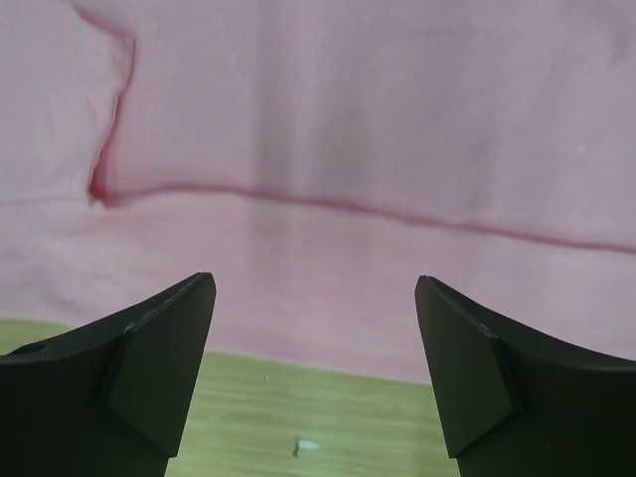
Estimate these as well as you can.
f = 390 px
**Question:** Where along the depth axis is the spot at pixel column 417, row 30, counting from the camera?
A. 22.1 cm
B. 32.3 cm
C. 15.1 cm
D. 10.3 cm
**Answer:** A.

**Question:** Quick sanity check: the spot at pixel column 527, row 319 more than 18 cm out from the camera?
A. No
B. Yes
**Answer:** B.

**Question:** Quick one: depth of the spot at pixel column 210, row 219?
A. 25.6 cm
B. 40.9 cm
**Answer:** A.

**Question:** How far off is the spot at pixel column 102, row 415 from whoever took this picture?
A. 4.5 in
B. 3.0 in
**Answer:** B.

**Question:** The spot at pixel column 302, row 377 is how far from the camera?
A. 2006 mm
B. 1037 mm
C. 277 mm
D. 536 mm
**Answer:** C.

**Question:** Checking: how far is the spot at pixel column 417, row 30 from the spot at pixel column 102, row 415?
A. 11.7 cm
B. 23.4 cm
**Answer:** B.

